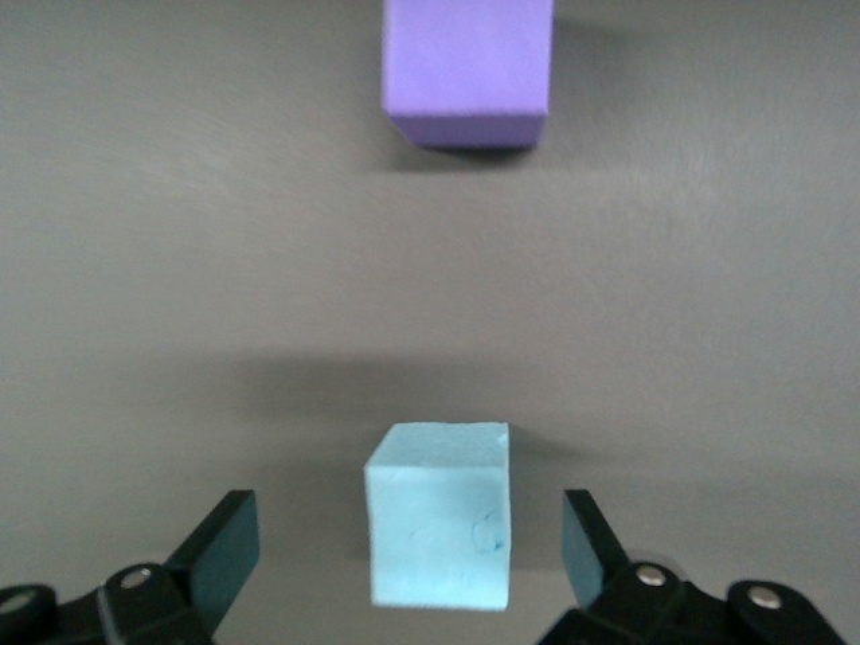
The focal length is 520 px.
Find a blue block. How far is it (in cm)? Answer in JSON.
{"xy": [441, 513], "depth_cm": 19.5}
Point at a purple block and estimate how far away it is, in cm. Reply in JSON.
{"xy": [469, 71], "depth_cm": 18.9}
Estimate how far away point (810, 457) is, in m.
0.246
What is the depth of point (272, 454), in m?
0.280
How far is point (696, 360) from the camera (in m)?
0.248
